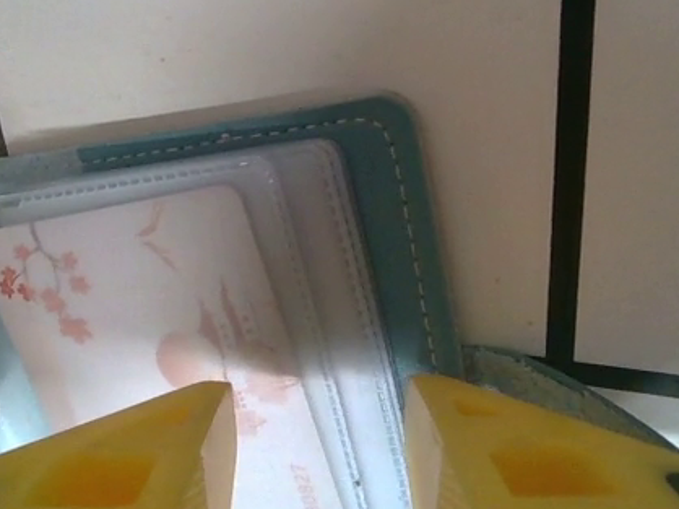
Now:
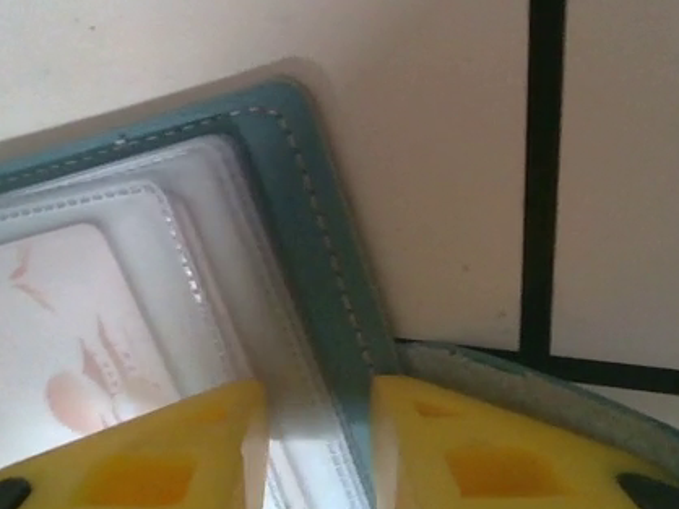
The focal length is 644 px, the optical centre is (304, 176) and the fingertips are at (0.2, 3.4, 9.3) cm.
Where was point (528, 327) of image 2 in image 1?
[553, 336]
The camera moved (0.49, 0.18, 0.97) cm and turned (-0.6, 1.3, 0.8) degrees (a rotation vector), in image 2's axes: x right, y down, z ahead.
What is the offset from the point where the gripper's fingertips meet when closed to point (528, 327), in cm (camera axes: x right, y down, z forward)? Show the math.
Match in image 1: (553, 336)
Lens distortion: small
With the camera's turn undone = (553, 336) rotated by (0.6, -1.3, -0.8) degrees = (538, 324)
Disparity in x = 538 - 528 = 10 px
Pixels from centre = 538 - 304 = 234 px
Depth = (focal length * move right - pixels from centre * move ahead) / disparity = (644 * 0.49 - 234 * 0.97) / 10 = (315.56 - 226.98) / 10 = 88.58 / 10 = 8.9 cm
Right of the camera = (x - centre x) * depth / focal length = (528 - 304) * 8.9 / 644 = 3.1 cm
Down from the camera = (y - centre y) * depth / focal length = (327 - 176) * 8.9 / 644 = 2.1 cm
Offset = (right, down, depth) - fingertips = (3.1, 2.1, 8.9) - (0.2, 3.4, 9.3) = (2.9, -1.3, -0.4) cm
Is that point where the fingertips would close? maybe
